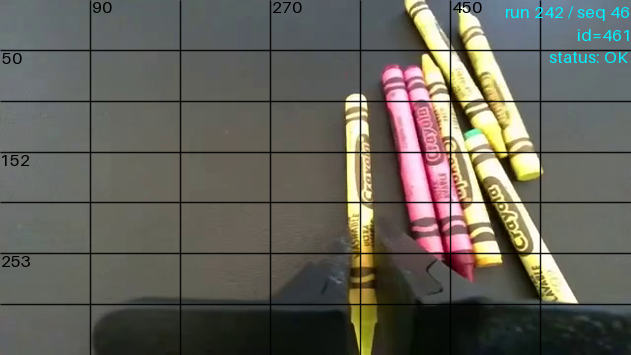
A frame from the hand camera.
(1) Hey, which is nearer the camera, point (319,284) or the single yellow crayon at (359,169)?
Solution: Point (319,284).
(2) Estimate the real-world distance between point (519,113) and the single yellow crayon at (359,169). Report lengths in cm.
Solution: Roughly 7.0 centimetres.
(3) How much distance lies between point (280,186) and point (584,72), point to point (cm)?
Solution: Roughly 13.2 centimetres.
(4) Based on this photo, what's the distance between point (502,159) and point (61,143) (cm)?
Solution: Roughly 15.8 centimetres.
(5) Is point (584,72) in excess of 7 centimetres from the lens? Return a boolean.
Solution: True
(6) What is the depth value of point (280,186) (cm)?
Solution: Roughly 10.8 centimetres.
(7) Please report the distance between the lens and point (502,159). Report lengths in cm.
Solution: Roughly 11.8 centimetres.
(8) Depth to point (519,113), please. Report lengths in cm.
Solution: Roughly 12.4 centimetres.
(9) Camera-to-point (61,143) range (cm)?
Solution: Roughly 11.0 centimetres.
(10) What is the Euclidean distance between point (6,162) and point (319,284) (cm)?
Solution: Roughly 11.6 centimetres.
